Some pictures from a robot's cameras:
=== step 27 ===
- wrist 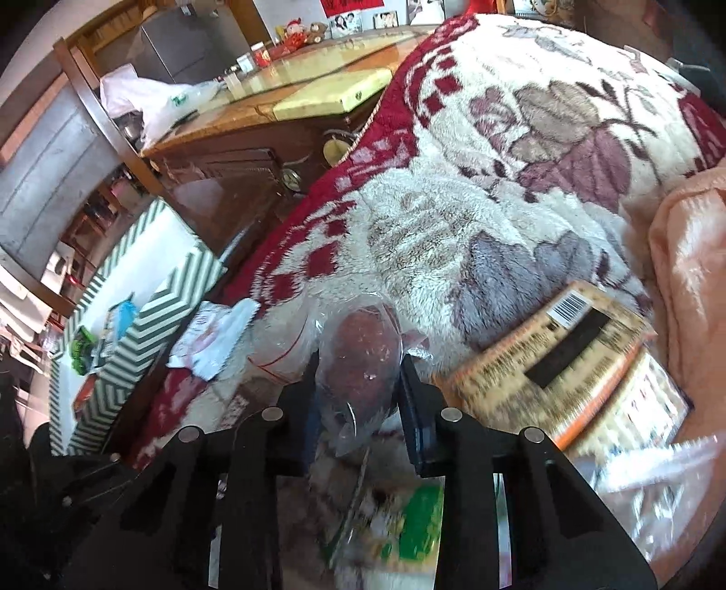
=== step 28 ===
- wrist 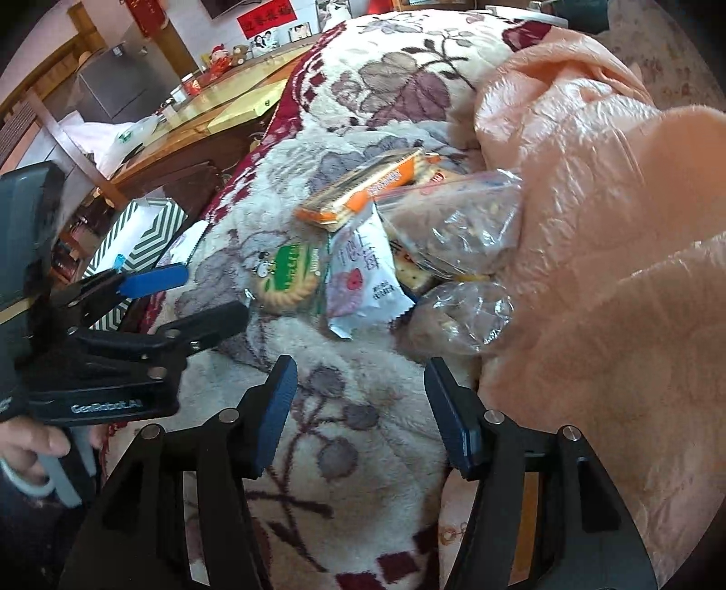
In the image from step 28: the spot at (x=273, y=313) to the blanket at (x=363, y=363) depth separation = 27mm
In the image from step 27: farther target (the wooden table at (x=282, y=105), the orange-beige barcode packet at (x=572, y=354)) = The wooden table
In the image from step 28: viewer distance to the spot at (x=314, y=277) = 179mm
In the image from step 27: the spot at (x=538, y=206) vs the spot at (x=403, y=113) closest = The spot at (x=538, y=206)
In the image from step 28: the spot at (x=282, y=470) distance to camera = 145mm
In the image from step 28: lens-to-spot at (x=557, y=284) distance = 122mm
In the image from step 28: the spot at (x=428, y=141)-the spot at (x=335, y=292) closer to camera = The spot at (x=335, y=292)
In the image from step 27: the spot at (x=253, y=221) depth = 245mm
